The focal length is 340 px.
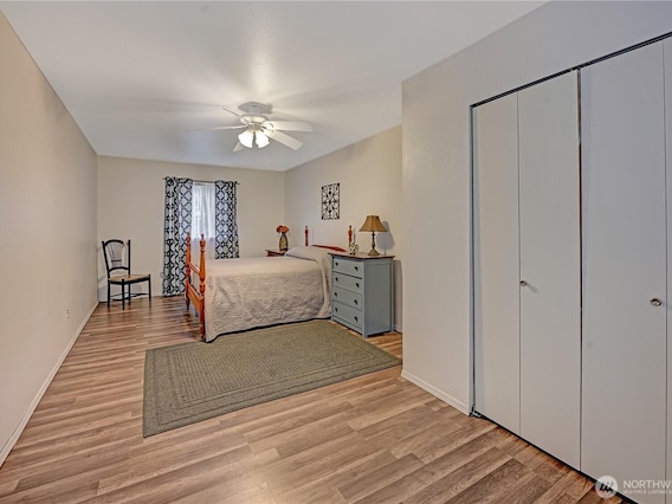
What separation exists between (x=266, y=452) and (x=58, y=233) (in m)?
2.60

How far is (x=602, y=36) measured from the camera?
5.15 ft

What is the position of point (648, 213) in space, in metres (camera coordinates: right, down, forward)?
(1.30, -0.16, 1.44)

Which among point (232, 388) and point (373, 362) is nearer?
point (232, 388)

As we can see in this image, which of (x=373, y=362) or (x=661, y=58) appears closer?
(x=661, y=58)

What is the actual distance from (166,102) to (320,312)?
2.86 meters

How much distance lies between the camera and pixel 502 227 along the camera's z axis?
203cm

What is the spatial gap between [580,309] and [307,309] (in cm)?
303

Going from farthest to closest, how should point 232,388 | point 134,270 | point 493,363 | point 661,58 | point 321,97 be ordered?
1. point 134,270
2. point 321,97
3. point 232,388
4. point 493,363
5. point 661,58

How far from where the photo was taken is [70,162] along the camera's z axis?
332cm

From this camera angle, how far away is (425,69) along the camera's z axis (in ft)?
8.06

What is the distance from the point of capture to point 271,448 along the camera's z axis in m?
1.82

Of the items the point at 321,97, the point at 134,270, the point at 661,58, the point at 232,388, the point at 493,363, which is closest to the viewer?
the point at 661,58

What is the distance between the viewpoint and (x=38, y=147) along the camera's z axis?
2.30 meters

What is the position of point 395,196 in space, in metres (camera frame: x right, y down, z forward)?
(0.70, -0.65, 3.99)

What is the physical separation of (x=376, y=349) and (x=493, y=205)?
1.85 meters

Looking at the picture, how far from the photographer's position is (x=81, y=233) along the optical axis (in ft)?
12.7

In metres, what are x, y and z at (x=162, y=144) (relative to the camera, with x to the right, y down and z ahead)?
(-2.38, -1.47, 4.53)

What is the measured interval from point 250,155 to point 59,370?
3.68 m

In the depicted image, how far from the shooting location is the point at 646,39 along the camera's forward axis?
144 cm

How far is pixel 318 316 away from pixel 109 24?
11.2 feet

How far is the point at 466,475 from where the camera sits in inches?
65.6

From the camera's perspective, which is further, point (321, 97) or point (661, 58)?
point (321, 97)
